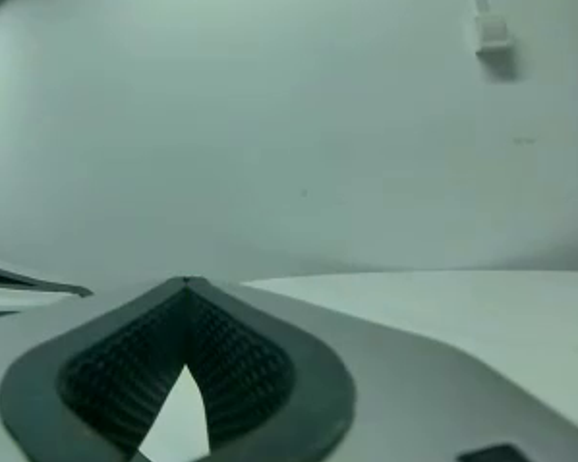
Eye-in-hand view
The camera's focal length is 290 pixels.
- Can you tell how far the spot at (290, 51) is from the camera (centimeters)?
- 68.9 centimeters.
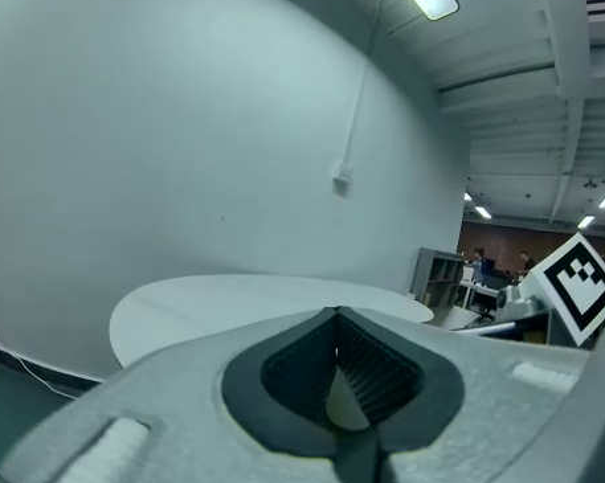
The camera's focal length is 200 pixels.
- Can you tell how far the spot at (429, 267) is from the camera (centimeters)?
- 140.1 centimeters.
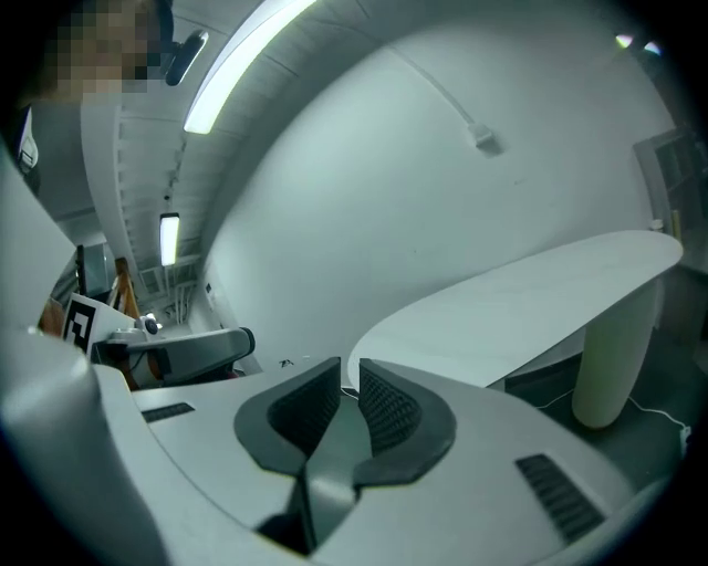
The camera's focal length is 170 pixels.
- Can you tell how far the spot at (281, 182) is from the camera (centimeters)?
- 100.8 centimeters.
